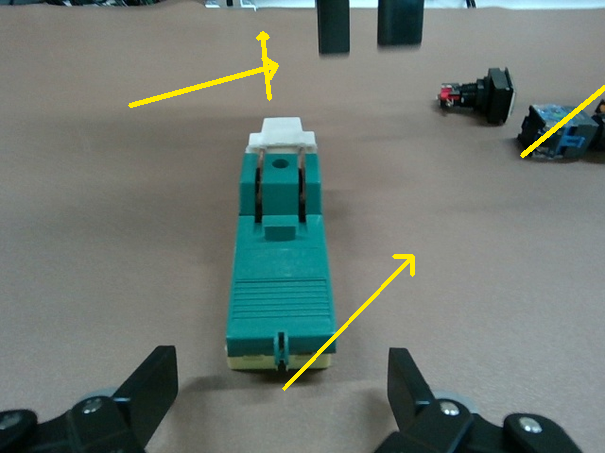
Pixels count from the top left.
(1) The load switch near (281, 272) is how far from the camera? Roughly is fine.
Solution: The load switch near (281, 272) sits 159 mm from the camera.
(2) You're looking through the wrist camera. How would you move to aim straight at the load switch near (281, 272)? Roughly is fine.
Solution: The planar move that aligns the end effector with the load switch near (281, 272) is 0 mm left and 44 mm up.
